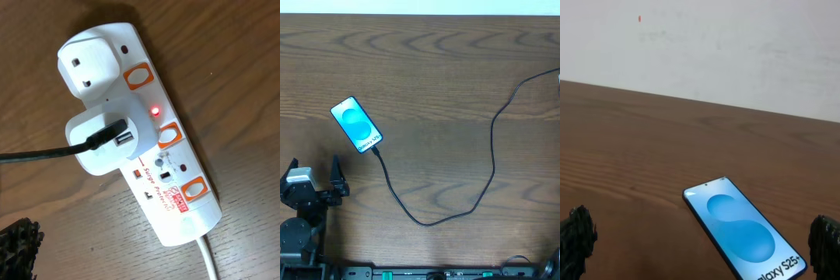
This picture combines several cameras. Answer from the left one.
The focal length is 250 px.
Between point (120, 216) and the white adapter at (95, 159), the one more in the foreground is the white adapter at (95, 159).
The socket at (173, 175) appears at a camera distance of twenty-two centimetres.
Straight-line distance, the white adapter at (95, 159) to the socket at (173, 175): seven centimetres.
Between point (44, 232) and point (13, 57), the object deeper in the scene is point (44, 232).
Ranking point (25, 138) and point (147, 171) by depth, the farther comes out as point (25, 138).
